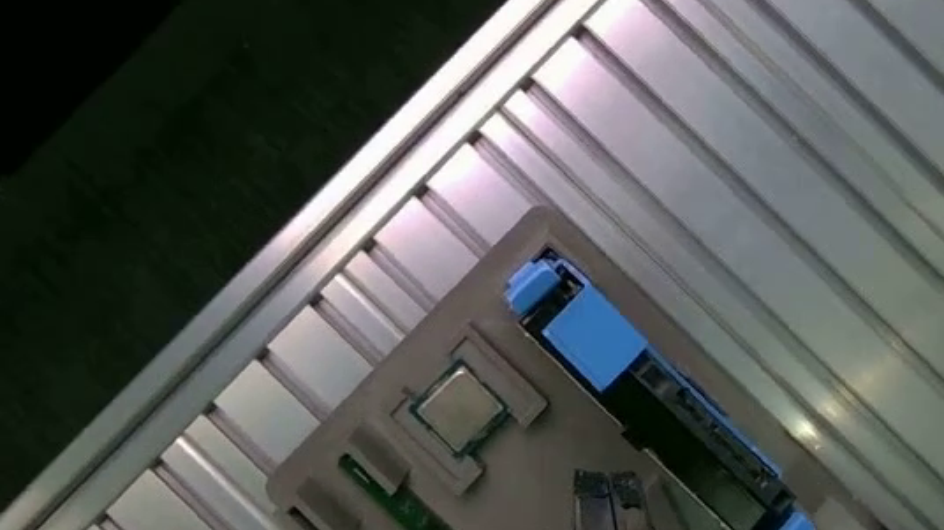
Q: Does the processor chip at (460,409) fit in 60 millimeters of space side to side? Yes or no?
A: yes
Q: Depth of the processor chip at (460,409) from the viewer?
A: ~34.5 centimeters
